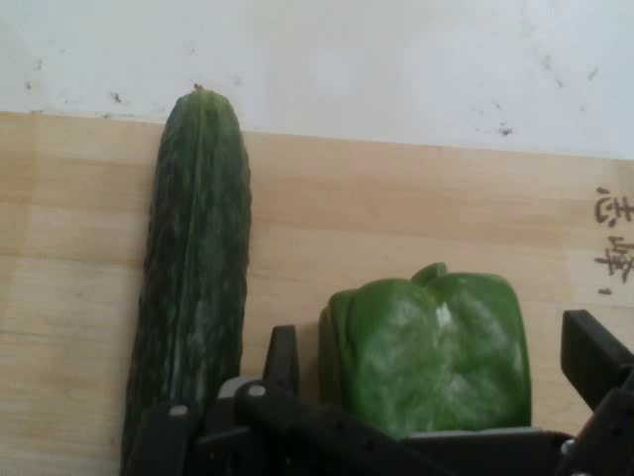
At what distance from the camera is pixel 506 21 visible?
1.011 feet

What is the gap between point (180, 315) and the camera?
205mm

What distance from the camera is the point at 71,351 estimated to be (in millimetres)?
242

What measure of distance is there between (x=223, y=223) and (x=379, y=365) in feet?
0.279

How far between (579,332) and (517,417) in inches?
1.34

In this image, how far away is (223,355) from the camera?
0.675 feet

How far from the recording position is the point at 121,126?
0.279 meters

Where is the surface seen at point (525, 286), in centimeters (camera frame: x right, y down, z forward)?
(8.8, 2.1, 25.6)

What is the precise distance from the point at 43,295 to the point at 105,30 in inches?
5.37

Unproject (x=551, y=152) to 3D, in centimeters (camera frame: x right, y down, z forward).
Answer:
(10.9, -4.0, 28.1)

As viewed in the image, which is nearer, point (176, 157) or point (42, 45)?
point (176, 157)

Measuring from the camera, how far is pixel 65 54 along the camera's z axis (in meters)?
0.294

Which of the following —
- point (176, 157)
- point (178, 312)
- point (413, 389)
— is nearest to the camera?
point (413, 389)

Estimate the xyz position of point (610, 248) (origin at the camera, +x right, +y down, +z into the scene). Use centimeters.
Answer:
(12.8, 0.5, 26.4)

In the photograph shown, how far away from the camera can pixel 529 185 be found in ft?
0.898

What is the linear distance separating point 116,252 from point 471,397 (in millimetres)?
158

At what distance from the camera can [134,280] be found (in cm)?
25.3

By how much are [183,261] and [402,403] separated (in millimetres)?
92

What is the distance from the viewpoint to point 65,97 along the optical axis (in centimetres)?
28.5

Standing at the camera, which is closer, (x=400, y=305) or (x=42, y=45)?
(x=400, y=305)

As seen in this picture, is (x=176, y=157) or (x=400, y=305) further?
(x=176, y=157)

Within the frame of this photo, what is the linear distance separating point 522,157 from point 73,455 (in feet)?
0.746

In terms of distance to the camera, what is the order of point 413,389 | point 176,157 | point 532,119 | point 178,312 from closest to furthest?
point 413,389 → point 178,312 → point 176,157 → point 532,119
